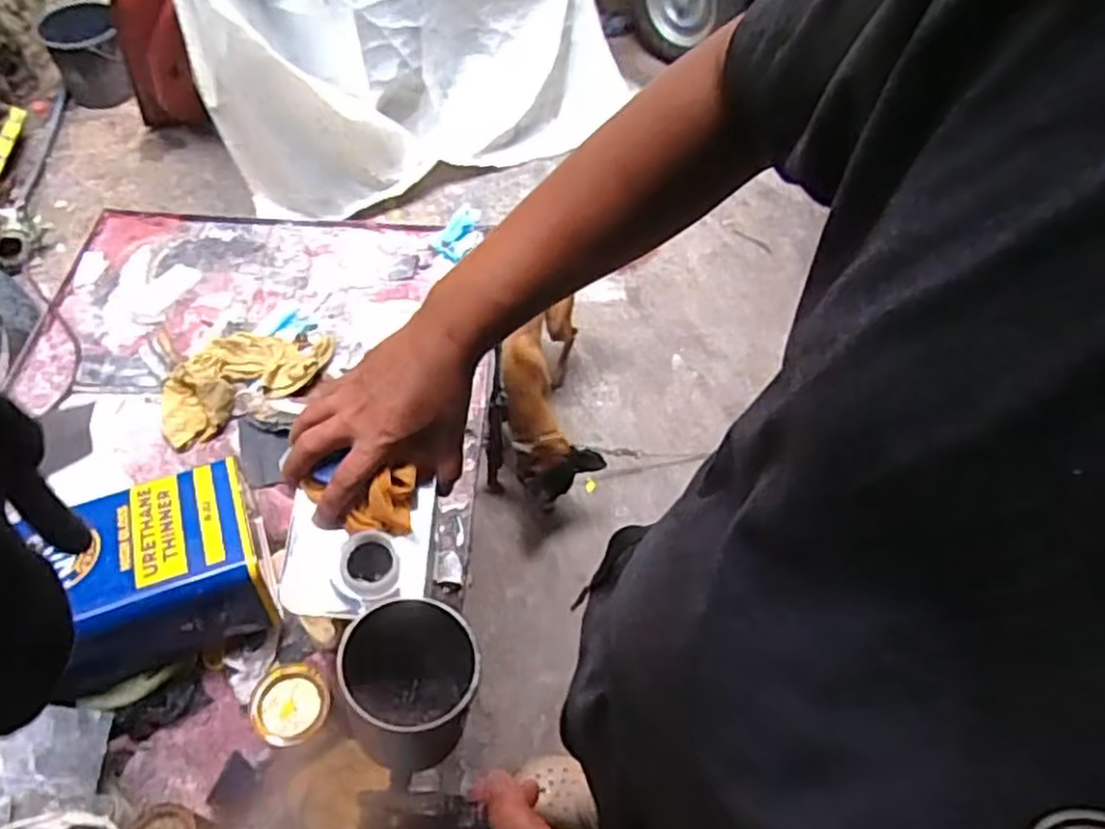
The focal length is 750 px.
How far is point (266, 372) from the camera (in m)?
0.933
